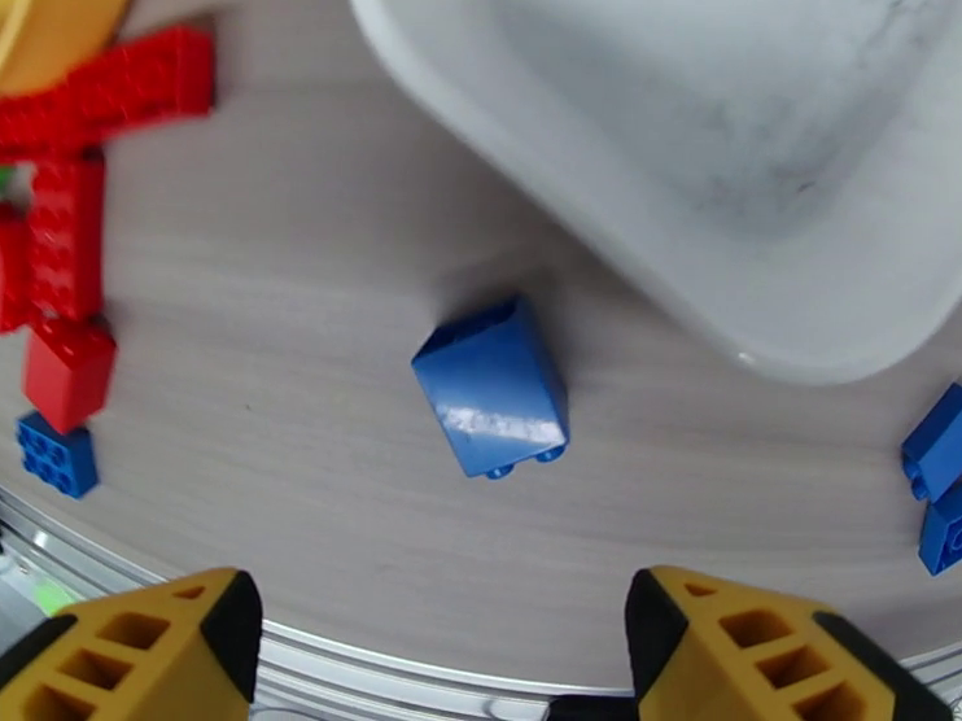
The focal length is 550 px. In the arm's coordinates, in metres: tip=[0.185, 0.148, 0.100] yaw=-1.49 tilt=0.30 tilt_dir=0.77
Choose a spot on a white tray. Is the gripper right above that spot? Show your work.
White tray: at (739, 109)
Going straight down, the gripper lands at: (502, 465)
Offset right in the image ≈ 0.068 m
Offset up in the image ≈ 0.101 m
Image right, in the arm's axes = (cos(yaw), sin(yaw)) = (cos(-1.49), sin(-1.49)) = (0.081, -0.997)
Image up, in the arm's axes = (-sin(yaw), cos(yaw)) = (0.997, 0.081)
Move = offset right × image right + offset up × image up = 0.068 × (0.081, -0.997) + 0.101 × (0.997, 0.081) = (0.106, -0.060) m
Target = tip + move = (0.185, 0.148) + (0.106, -0.060) = (0.291, 0.088) m
Distance to move = √(0.106² + (-0.060)²) = 0.122 m
Lined up (within 0.02 m)? 0.122 ≥ 0.02, so no
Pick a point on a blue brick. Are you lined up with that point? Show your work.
Blue brick: at (58, 459)
Going straight down, the gripper lands at: (502, 465)
Offset right in the image ≈ -0.213 m
Offset up in the image ≈ -0.040 m
Image right, in the arm's axes = (cos(yaw), sin(yaw)) = (cos(-1.49), sin(-1.49)) = (0.081, -0.997)
Image up, in the arm's axes = (-sin(yaw), cos(yaw)) = (0.997, 0.081)
Move = offset right × image right + offset up × image up = -0.213 × (0.081, -0.997) + (-0.040) × (0.997, 0.081) = (-0.057, 0.209) m
Target = tip + move = (0.185, 0.148) + (-0.057, 0.209) = (0.128, 0.357) m
Distance to move = √((-0.057)² + 0.209²) = 0.217 m
Lined up (within 0.02 m)? 0.217 ≥ 0.02, so no
